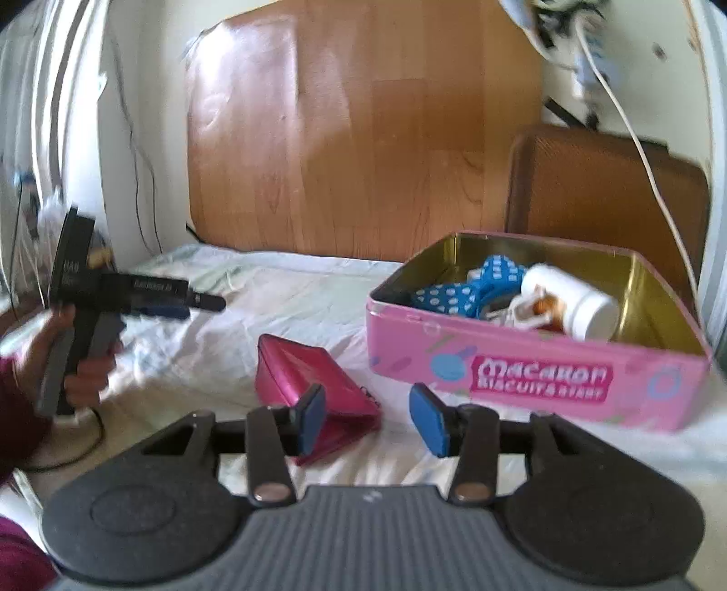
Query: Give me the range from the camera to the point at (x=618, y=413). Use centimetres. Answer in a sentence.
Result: Along the camera's viewing axis, the point at (x=618, y=413) is 20.5 centimetres out.
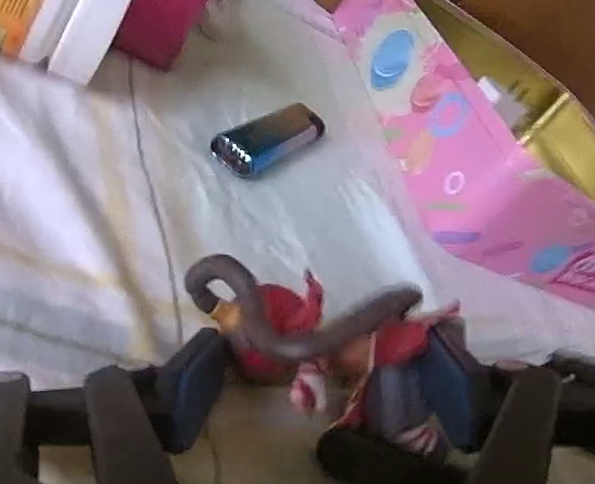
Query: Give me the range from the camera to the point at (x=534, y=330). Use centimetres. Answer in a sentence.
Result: Along the camera's viewing axis, the point at (x=534, y=330) is 30.6 centimetres out.
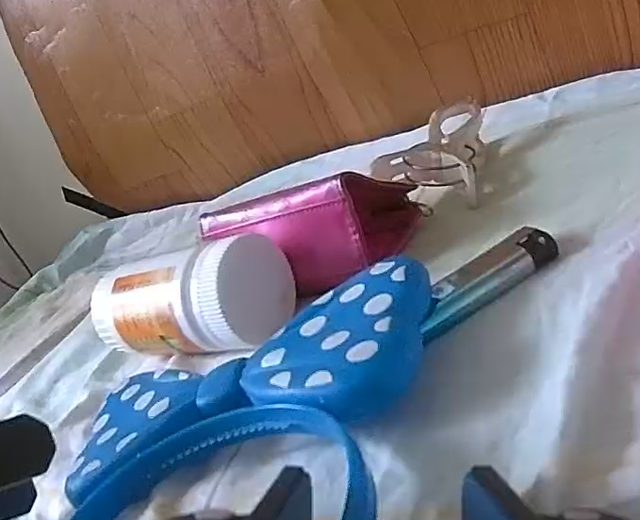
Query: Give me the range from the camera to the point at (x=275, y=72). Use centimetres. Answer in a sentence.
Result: Along the camera's viewing axis, the point at (x=275, y=72) is 56.4 centimetres out.
